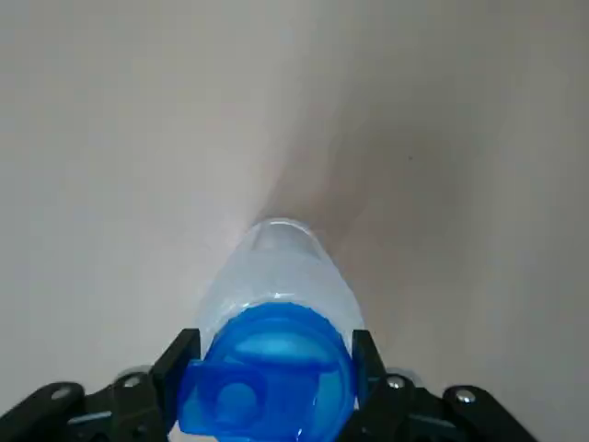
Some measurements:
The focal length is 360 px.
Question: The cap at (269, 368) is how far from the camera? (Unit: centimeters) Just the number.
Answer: 12.4

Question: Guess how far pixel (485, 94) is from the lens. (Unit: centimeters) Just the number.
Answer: 36.4

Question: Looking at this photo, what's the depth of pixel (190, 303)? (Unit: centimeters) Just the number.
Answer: 37.7

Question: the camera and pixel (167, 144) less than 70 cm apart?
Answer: Yes

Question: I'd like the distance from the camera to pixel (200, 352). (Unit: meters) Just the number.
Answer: 0.142

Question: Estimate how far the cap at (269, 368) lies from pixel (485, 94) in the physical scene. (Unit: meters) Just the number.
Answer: 0.365

